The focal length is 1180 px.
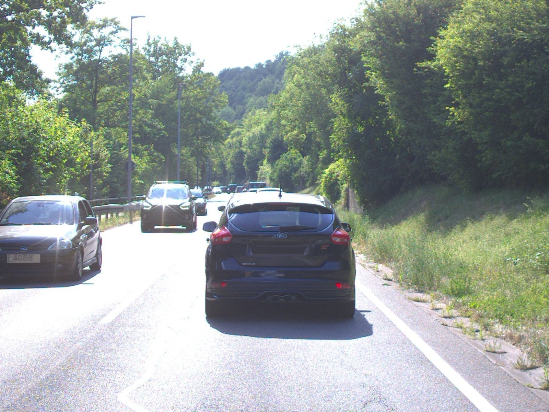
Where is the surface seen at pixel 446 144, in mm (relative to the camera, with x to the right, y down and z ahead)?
(5677, -2013, 38683)

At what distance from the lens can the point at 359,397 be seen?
866 cm

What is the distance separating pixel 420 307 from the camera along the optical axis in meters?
15.3

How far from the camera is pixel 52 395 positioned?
28.1 ft

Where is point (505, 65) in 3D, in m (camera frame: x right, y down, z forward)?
(5.51, -3.34, 28.05)

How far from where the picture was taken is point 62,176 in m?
49.9

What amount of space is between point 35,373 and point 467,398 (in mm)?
3538

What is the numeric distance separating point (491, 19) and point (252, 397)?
69.4ft

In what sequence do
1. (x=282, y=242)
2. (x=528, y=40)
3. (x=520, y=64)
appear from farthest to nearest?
(x=520, y=64), (x=528, y=40), (x=282, y=242)

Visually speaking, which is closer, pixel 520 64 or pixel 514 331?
pixel 514 331

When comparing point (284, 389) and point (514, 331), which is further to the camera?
point (514, 331)

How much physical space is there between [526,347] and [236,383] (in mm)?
3444

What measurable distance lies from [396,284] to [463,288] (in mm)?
2936

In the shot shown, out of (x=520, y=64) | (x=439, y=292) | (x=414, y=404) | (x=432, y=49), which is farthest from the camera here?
(x=432, y=49)

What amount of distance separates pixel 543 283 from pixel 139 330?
6017 mm

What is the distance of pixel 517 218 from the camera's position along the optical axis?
24880 millimetres

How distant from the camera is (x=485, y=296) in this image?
15.3 meters

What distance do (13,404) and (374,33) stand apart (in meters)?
36.6

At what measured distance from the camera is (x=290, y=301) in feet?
42.9

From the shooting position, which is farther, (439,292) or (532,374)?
(439,292)

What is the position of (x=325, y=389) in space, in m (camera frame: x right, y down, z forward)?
(0.39, 1.39, 8.97)

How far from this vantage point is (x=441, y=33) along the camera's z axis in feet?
112

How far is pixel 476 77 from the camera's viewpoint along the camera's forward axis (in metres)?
29.2
